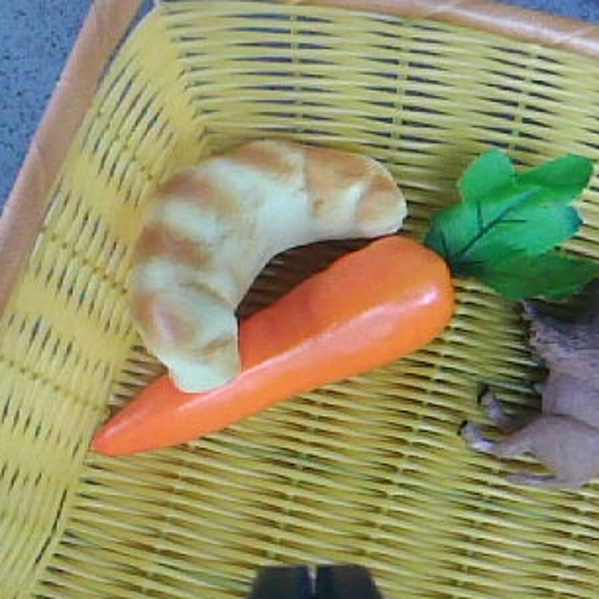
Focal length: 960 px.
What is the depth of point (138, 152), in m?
0.356
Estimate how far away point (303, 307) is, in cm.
34.1
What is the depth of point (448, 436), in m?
0.362
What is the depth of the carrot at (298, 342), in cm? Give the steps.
Physical size ≈ 14.3 cm
Opposite edges: (92, 446), (447, 268)
Size in pixels = √((447 - 92)² + (446 - 268)²) = 397 px
Depth = focal length · physical size / size in pixels = 960 · 14.3 / 397 = 34.6 cm
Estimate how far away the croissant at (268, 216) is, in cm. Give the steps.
Physical size ≈ 10.1 cm
Opposite edges: (140, 333), (341, 151)
Size in pixels = √((341 - 140)² + (333 - 151)²) = 271 px
Depth = focal length · physical size / size in pixels = 960 · 10.1 / 271 = 35.8 cm
